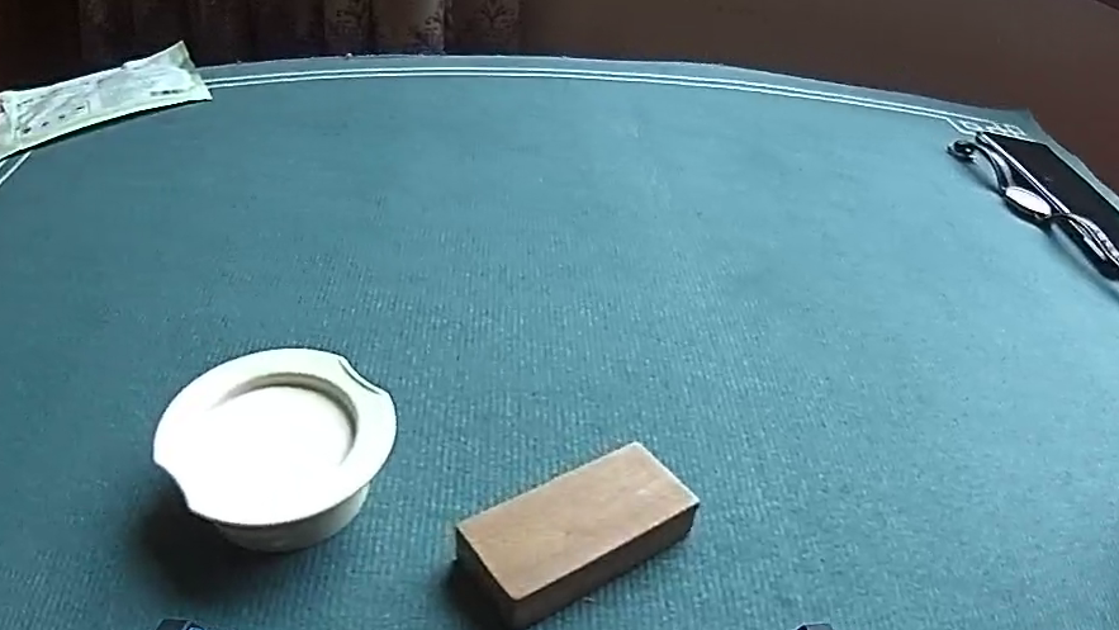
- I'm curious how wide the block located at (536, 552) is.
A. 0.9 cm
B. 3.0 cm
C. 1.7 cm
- B. 3.0 cm
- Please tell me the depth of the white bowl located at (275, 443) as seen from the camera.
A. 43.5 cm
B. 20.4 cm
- B. 20.4 cm
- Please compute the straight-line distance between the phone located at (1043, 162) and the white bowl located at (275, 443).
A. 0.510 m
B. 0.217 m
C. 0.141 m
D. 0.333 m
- A. 0.510 m
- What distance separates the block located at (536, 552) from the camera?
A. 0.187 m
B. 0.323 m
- A. 0.187 m
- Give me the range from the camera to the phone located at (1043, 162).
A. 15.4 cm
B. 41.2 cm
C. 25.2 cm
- B. 41.2 cm
